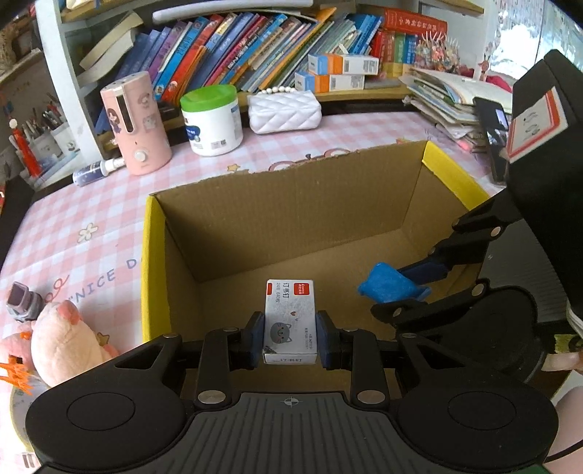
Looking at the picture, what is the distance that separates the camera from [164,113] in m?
0.437

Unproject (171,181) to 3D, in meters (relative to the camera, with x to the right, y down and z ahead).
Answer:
(-0.185, -0.106, 0.375)

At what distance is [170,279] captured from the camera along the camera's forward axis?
16.2 centimetres

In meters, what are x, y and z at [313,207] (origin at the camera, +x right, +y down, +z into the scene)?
(0.017, -0.038, 0.229)

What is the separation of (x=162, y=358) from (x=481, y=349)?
0.369 ft

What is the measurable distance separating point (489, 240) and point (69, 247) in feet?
1.536

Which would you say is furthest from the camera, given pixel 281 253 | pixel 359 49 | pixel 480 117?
pixel 359 49

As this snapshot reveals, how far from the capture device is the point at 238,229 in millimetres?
219

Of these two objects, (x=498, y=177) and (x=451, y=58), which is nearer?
(x=498, y=177)

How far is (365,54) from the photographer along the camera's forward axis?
492 millimetres

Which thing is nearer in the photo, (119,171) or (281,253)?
(281,253)

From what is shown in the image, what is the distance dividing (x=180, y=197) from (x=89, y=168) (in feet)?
1.224

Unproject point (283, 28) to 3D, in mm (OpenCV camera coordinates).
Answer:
(-19, -444, 409)

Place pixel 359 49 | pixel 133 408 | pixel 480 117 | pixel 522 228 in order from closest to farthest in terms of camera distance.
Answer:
pixel 133 408
pixel 522 228
pixel 480 117
pixel 359 49

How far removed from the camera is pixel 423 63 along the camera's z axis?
49.4cm

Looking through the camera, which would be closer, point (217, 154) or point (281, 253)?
point (281, 253)

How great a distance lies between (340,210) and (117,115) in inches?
13.69

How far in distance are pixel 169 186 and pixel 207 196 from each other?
0.226 metres

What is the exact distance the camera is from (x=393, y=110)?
1.759 feet

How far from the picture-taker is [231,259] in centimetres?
24.5

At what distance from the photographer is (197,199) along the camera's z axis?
0.604ft

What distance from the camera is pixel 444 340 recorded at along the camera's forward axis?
0.329 ft

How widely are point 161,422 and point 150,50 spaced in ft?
1.899
